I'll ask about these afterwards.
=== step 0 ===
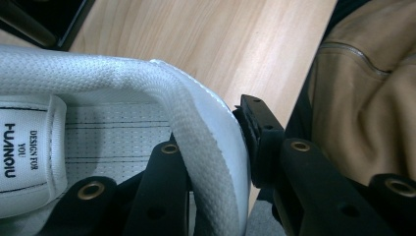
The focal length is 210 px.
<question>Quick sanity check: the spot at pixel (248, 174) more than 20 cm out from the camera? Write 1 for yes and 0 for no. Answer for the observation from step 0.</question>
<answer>0</answer>
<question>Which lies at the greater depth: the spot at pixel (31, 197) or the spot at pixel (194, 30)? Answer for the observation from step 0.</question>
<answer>The spot at pixel (194, 30), by depth.</answer>
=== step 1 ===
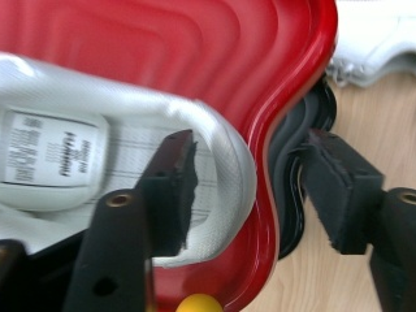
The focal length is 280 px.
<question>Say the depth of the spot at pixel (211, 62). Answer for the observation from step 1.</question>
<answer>About 21.7 cm from the camera.</answer>
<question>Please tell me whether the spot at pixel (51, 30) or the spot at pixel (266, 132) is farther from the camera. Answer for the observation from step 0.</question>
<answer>The spot at pixel (51, 30), it's more distant.</answer>
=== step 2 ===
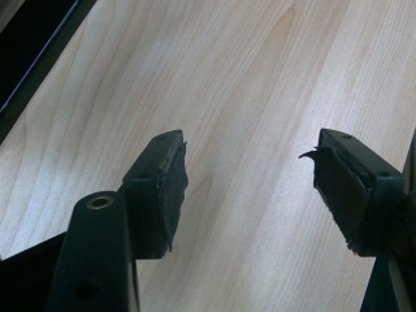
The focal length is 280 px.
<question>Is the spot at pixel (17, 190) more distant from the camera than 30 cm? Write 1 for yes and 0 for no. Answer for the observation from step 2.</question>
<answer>0</answer>
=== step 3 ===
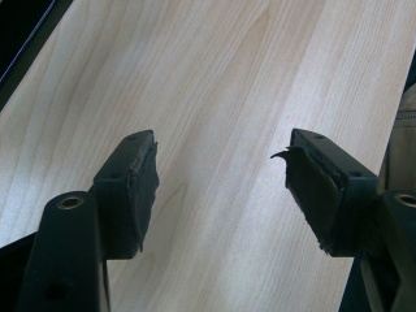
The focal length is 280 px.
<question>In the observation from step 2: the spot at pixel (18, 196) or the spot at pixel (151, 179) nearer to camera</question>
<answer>Looks like the spot at pixel (151, 179).</answer>
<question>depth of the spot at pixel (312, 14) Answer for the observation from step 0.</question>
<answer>About 26.3 cm from the camera.</answer>
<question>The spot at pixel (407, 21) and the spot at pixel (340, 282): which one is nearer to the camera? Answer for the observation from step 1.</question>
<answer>Looks like the spot at pixel (407, 21).</answer>
